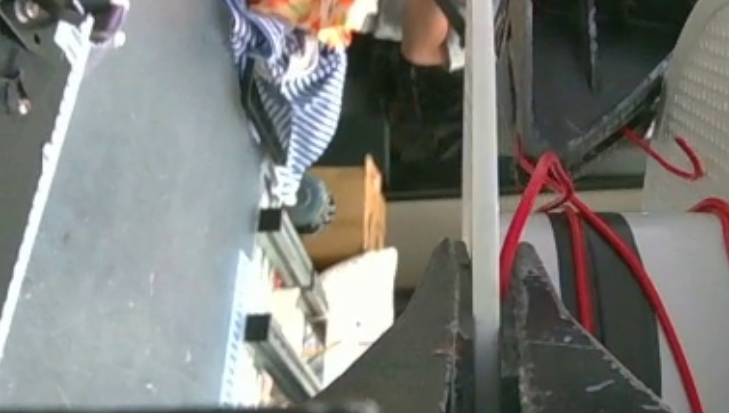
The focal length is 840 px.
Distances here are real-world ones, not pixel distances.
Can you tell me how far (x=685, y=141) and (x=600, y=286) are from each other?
0.066 m

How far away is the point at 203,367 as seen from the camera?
0.761 m

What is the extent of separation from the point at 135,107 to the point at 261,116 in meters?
0.289

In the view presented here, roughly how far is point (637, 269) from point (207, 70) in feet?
2.237

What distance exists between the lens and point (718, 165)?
0.190 meters

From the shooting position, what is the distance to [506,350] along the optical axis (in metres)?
0.093

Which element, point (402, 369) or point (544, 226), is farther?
point (544, 226)

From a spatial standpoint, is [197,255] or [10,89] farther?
[197,255]

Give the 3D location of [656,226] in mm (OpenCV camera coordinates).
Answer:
(63, 5, 173)

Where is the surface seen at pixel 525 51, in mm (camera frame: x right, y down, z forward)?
(50, -48, 254)

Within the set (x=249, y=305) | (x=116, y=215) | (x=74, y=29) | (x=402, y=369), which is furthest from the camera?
(x=249, y=305)

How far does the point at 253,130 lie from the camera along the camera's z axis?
3.062 feet

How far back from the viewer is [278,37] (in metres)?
0.888

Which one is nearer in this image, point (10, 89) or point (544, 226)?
point (544, 226)

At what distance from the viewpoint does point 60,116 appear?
0.536 m

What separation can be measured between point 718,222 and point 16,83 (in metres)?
0.419

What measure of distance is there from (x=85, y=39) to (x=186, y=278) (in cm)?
23.7

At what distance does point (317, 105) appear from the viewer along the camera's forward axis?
1.037m

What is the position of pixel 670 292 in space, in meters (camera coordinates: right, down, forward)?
(0.062, 0.018, 0.164)

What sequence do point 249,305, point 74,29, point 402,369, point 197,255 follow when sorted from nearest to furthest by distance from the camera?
point 402,369 → point 74,29 → point 197,255 → point 249,305

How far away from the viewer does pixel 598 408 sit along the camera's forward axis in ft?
0.247

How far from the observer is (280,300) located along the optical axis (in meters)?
0.992

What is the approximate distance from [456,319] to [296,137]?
37.68 inches
